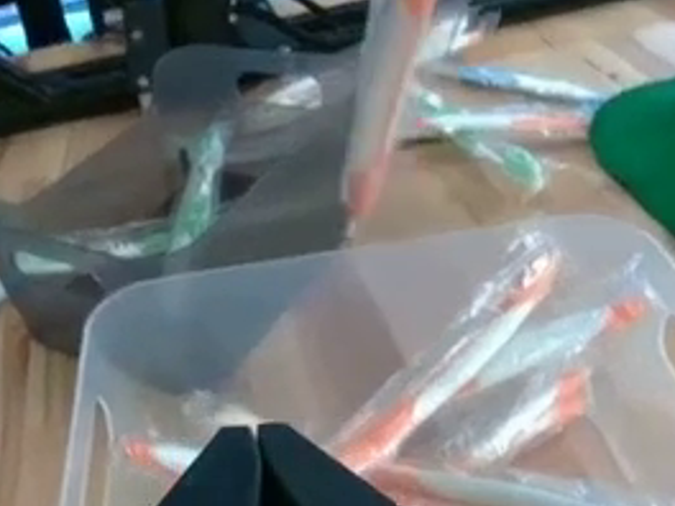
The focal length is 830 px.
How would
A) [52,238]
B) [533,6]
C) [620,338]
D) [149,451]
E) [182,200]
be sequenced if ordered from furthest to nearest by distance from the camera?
[533,6]
[182,200]
[52,238]
[620,338]
[149,451]

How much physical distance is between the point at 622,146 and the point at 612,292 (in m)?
0.205

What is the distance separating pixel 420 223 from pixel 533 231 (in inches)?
5.97

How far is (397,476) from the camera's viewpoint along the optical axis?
269mm

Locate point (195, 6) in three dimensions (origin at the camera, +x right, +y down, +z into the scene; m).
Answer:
(-0.106, -0.183, 0.618)

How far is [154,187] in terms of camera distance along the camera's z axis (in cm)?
46.5

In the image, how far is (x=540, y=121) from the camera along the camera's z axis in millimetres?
518

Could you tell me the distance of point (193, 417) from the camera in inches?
12.33

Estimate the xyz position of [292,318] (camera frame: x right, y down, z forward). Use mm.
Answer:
(-18, 25, 321)

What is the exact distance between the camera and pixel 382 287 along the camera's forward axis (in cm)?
31.8

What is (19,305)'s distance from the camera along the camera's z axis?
38.6 centimetres

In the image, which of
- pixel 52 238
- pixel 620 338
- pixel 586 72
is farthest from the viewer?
pixel 586 72

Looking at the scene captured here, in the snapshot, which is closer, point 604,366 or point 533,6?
point 604,366

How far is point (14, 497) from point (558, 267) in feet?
0.759

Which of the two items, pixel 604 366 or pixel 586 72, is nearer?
pixel 604 366

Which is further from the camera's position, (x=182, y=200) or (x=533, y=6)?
(x=533, y=6)

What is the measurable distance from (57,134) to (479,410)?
1.412ft

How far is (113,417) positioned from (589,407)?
0.586 feet

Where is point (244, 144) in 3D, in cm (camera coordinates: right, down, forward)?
(-5.4, -6.1, 47.4)

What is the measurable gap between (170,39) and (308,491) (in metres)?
0.596

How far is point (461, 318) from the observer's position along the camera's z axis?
0.312 metres

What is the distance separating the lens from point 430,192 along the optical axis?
489mm

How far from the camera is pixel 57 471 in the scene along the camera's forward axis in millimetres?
333
